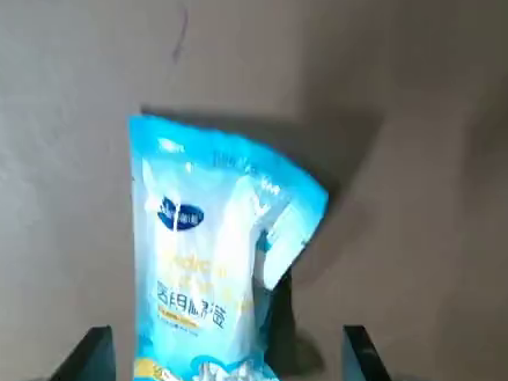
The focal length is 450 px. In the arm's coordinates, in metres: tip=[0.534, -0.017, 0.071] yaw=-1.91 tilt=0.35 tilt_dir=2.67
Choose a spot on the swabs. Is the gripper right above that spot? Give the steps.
Swabs: pixel (215, 269)
Going straight down, the gripper lands at: (242, 248)
Error right in the picture ~ -0.013 m
Error up in the picture ~ -0.013 m
Picture right, in the arm's axes = (cos(yaw), sin(yaw)) = (cos(-1.91), sin(-1.91)) = (-0.333, -0.943)
Picture up, in the arm's axes = (-sin(yaw), cos(yaw)) = (0.943, -0.333)
Move = error right * picture right + error up * picture up = -0.013 * (-0.333, -0.943) + (-0.013) * (0.943, -0.333) = (-0.008, 0.017) m
Target = tip + move = (0.534, -0.017) + (-0.008, 0.017) = (0.526, 0.000) m
Length of the move = sqrt((-0.008)**2 + 0.017**2) = 0.019 m
Lined up (within 0.02 m)? 0.019 < 0.02, so yes
